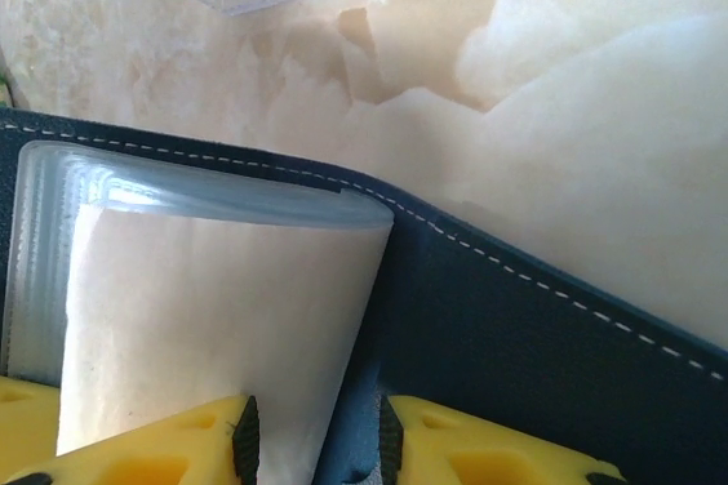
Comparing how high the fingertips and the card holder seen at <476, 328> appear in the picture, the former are lower.
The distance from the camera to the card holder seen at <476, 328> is 84 millimetres.
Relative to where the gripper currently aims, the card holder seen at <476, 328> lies 26 millimetres right and 21 millimetres up.
